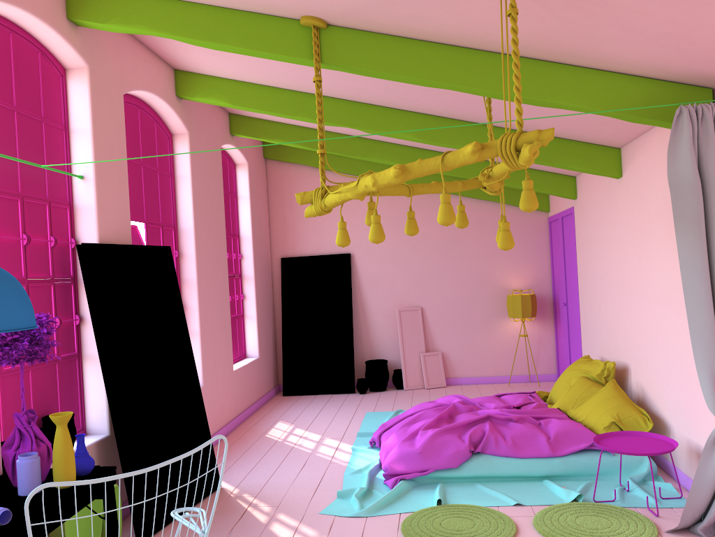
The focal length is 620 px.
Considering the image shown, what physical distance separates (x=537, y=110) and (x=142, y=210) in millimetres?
3840

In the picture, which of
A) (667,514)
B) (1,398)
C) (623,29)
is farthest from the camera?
(667,514)

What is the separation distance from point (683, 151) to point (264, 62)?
3.56 metres

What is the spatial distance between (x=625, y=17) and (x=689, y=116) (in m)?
0.87

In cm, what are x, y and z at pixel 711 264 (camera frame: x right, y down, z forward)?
(221, -7, 387)

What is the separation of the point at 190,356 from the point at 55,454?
2.37m

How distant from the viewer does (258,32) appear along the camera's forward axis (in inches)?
174

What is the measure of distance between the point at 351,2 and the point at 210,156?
4051mm

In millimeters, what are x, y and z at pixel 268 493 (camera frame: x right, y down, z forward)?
(-769, 1884, 5349)

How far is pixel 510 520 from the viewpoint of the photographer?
443cm

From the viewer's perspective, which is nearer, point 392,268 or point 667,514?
point 667,514

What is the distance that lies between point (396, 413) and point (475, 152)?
17.8 ft

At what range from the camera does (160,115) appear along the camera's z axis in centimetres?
657

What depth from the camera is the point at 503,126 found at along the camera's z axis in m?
6.16

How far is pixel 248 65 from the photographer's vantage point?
19.1 ft

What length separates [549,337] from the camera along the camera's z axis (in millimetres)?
9745

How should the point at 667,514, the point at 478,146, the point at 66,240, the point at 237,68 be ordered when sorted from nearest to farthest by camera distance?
the point at 478,146, the point at 667,514, the point at 66,240, the point at 237,68

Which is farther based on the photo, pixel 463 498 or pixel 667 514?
pixel 463 498

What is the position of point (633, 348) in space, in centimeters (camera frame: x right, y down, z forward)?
(268, 71, 602)

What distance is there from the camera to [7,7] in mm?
3990

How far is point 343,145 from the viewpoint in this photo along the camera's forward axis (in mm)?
8201

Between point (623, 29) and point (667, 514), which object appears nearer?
point (623, 29)

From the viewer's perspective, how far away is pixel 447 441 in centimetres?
544
